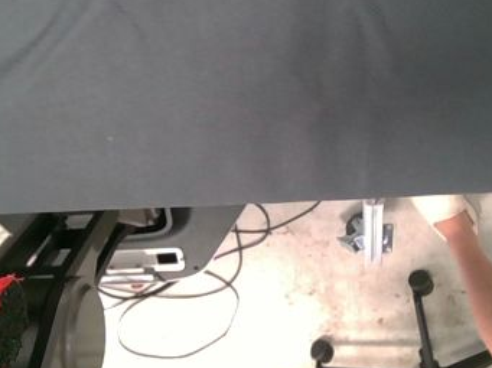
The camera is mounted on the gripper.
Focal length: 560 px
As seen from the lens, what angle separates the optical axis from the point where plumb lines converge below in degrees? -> 37 degrees
